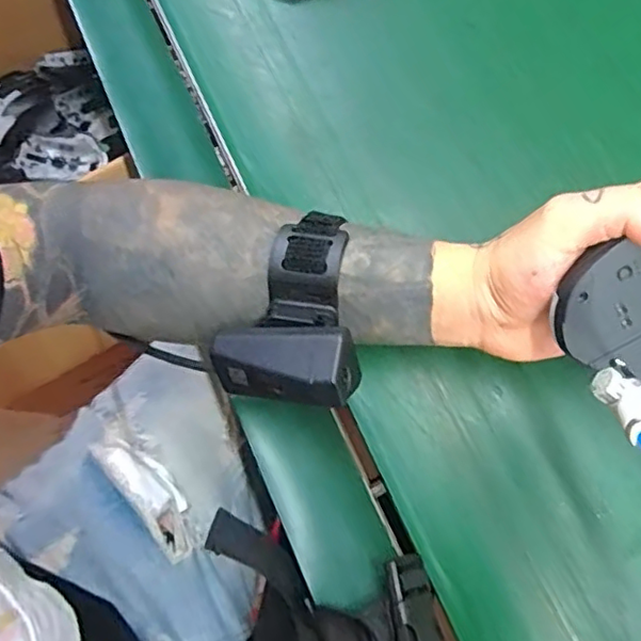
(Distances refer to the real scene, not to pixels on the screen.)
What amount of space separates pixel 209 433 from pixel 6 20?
2.027 feet

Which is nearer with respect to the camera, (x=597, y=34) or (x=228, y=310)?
(x=228, y=310)

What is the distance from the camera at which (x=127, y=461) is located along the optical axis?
0.525 metres

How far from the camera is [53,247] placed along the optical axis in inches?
12.82

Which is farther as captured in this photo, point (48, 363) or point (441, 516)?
point (48, 363)

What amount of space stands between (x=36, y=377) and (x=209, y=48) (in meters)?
0.407

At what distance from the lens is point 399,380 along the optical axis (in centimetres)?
37.6

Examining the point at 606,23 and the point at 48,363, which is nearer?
the point at 48,363

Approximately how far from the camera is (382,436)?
1.226 feet

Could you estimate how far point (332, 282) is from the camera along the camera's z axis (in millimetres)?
311

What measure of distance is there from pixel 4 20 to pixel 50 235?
2.108 ft

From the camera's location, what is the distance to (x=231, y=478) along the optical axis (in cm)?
55.5

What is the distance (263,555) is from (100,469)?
0.205 metres

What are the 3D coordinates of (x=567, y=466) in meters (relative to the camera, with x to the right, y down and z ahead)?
(0.144, 0.083, 0.364)

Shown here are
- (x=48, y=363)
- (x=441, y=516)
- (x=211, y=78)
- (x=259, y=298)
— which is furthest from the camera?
(x=48, y=363)

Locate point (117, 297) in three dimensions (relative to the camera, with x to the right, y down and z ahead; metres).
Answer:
(-0.103, -0.015, 0.339)

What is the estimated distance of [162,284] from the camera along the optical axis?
0.330 meters

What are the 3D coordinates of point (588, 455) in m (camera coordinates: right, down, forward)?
(0.156, 0.077, 0.363)

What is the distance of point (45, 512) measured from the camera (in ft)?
1.682

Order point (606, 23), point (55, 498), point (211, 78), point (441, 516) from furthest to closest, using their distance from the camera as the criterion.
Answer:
point (606, 23) → point (55, 498) → point (211, 78) → point (441, 516)

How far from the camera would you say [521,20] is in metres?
0.839

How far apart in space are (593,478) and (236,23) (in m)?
0.393

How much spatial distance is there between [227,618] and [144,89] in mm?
396
